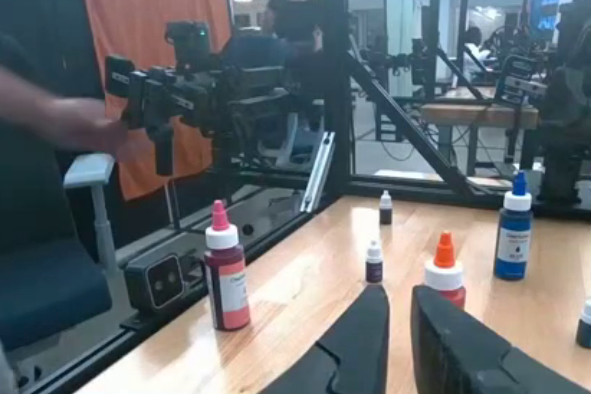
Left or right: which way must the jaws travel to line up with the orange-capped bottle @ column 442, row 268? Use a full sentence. Relative to the gripper, the orange-capped bottle @ column 442, row 268 is on the right.
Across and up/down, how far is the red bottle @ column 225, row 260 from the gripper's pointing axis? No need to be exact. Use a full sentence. The alignment correction needed for the red bottle @ column 225, row 260 in gripper coordinates is 13 centimeters to the left and 11 centimeters down.
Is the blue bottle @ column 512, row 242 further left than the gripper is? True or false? False.
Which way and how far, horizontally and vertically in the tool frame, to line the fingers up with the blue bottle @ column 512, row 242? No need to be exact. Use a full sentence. The sideways and vertical offset from the gripper's axis to the blue bottle @ column 512, row 242 is 15 centimeters to the right and 13 centimeters down.
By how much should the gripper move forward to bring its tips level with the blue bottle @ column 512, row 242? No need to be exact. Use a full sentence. In the pointing direction, the distance still to close between the jaws and the blue bottle @ column 512, row 242 is 37 centimeters.
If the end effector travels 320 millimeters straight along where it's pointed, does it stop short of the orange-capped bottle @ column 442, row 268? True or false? False.
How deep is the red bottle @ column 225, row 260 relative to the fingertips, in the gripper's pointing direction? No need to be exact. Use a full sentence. Only counting the approach direction, the red bottle @ column 225, row 260 is forward of the fingertip plane by 27 centimeters.
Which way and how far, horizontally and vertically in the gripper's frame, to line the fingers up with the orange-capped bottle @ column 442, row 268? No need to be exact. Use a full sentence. In the gripper frame, pointing the fingers straight at the orange-capped bottle @ column 442, row 268 calls for a shift of 5 centimeters to the right and 8 centimeters down.
